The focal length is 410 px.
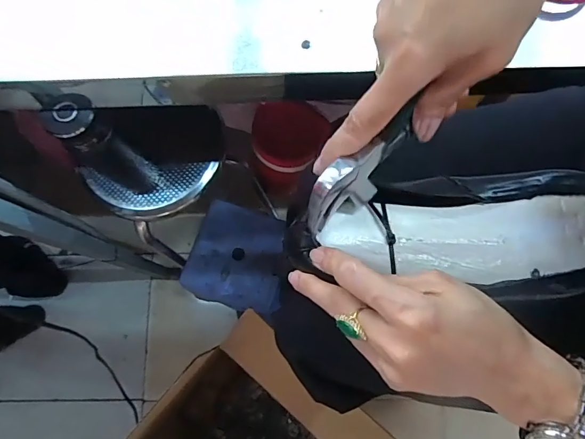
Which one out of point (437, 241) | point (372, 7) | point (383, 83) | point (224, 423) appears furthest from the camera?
point (224, 423)

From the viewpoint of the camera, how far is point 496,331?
0.210 metres

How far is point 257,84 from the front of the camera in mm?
458

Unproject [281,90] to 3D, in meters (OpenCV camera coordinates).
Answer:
(-0.013, -0.149, 0.469)

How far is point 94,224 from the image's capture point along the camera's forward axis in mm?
1154

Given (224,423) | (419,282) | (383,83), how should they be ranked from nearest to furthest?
(383,83), (419,282), (224,423)

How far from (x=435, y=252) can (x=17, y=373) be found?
4.316 ft

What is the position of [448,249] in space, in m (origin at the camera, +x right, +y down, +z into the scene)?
(0.105, 0.020, 0.271)

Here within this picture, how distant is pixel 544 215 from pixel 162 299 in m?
1.061

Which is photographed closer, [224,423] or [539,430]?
[539,430]

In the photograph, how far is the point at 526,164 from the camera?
17.11 inches

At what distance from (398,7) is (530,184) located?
0.162m

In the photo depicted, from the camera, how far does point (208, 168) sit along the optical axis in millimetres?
738

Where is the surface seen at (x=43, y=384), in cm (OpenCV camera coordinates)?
(-69.5, 46.3, 113.4)

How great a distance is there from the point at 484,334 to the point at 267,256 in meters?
0.741

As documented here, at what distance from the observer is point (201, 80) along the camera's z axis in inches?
17.74

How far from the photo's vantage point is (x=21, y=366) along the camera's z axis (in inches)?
45.96

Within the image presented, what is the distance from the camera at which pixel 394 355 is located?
20.8cm

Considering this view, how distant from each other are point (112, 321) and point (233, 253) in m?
0.481

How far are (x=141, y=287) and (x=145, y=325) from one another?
108mm

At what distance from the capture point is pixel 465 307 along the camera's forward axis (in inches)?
8.34

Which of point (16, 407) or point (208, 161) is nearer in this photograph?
point (208, 161)

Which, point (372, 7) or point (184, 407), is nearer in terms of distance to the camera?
point (372, 7)
